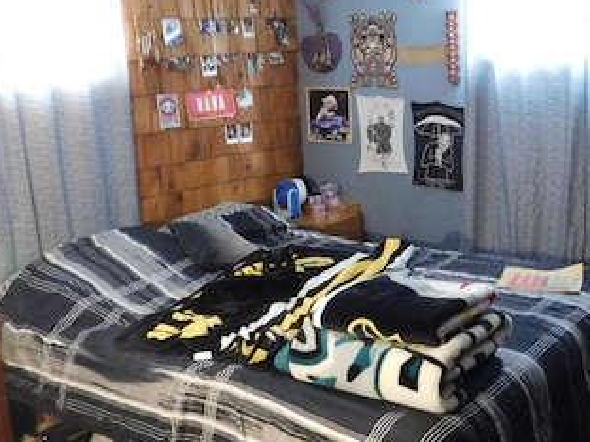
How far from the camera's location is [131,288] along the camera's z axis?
115 inches

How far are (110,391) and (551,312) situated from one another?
1.45 meters

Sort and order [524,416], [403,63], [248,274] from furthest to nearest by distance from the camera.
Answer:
[403,63], [248,274], [524,416]

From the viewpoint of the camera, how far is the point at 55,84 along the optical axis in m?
3.11

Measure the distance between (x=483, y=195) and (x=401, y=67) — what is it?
0.78 m

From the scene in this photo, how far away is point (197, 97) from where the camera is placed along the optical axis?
3.66 metres

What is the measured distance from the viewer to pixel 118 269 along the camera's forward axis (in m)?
2.99

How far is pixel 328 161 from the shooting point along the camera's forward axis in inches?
166

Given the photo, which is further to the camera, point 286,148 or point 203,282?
point 286,148

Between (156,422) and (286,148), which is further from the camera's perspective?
(286,148)

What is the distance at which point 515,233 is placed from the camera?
3.49 m

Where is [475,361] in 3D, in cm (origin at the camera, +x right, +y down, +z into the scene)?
(49, 38, 203)

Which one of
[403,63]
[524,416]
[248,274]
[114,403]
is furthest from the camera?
[403,63]

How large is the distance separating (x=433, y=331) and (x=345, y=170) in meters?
2.29

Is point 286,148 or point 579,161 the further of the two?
point 286,148

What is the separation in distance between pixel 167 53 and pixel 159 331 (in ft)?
4.86

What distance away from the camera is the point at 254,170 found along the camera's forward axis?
4010 mm

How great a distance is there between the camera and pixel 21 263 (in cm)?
306

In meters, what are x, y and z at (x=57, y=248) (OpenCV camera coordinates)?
(-0.91, 0.10, 3.04)

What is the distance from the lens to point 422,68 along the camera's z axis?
12.1 feet

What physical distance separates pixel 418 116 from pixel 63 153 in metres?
1.69

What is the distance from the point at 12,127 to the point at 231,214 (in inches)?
40.2

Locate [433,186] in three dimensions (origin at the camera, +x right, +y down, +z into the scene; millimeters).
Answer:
(711, -179, 3810)
